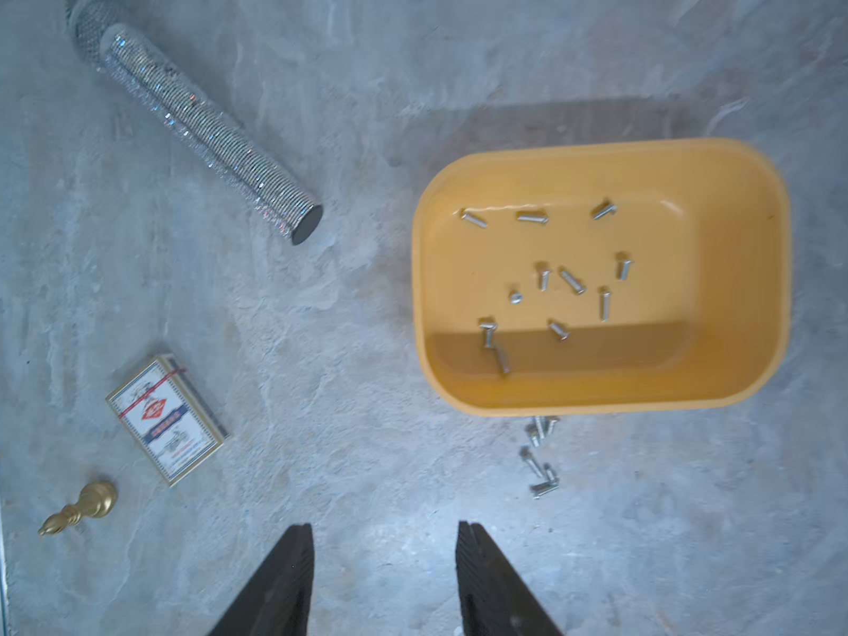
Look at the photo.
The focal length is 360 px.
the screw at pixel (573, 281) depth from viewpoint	285mm
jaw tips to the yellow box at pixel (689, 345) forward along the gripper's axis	187mm
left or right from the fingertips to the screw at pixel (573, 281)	Right
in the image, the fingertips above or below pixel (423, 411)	Below
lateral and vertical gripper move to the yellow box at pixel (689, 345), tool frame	241mm to the right / 53mm down
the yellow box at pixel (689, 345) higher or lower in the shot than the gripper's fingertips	Higher
